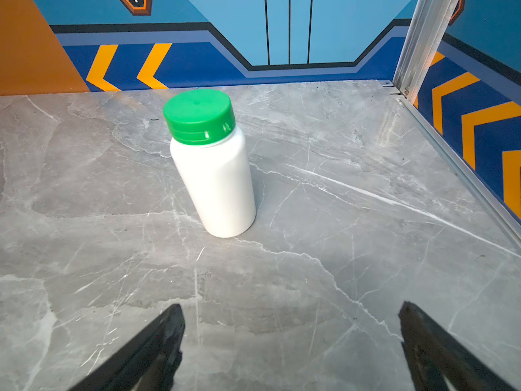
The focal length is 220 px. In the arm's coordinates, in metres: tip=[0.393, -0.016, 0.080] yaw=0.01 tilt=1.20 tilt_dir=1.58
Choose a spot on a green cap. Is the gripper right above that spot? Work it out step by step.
Green cap: pixel (198, 111)
Going straight down, the gripper lands at: (288, 346)
Gap right in the picture ≈ -0.053 m
Gap up in the picture ≈ 0.092 m
Picture right, in the arm's axes = (cos(yaw), sin(yaw)) = (cos(0.01), sin(0.01)) = (1.000, 0.010)
Picture up, in the arm's axes = (-sin(yaw), cos(yaw)) = (-0.010, 1.000)
Move = gap right × picture right + gap up × picture up = -0.053 × (1.000, 0.010) + 0.092 × (-0.010, 1.000) = (-0.054, 0.091) m
New position = tip + move = (0.393, -0.016) + (-0.054, 0.091) = (0.339, 0.075) m
Length of the move = √((-0.054)² + 0.091²) = 0.106 m
Lined up (within 0.02 m)? 0.106 ≥ 0.02, so no
